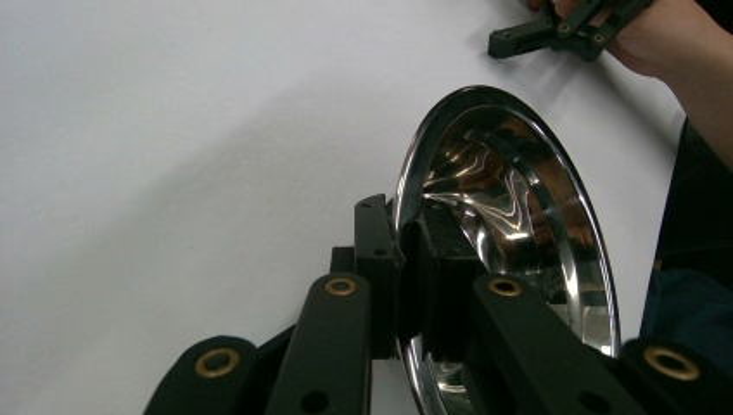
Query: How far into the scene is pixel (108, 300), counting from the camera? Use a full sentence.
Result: The distance between the lens and pixel (108, 300) is 127 mm.
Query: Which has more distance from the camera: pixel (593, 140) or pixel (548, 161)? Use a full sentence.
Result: Of the two, pixel (548, 161) and pixel (593, 140), the farther is pixel (593, 140).
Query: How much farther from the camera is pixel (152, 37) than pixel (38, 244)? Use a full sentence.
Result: Seen from the camera, pixel (152, 37) lies further off than pixel (38, 244) by about 37 mm.
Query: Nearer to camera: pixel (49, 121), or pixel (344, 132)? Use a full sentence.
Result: When pixel (49, 121) and pixel (344, 132) are compared by distance to the camera, the closer is pixel (49, 121).
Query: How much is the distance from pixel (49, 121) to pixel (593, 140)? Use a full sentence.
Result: The vector from pixel (49, 121) to pixel (593, 140) has a length of 351 mm.
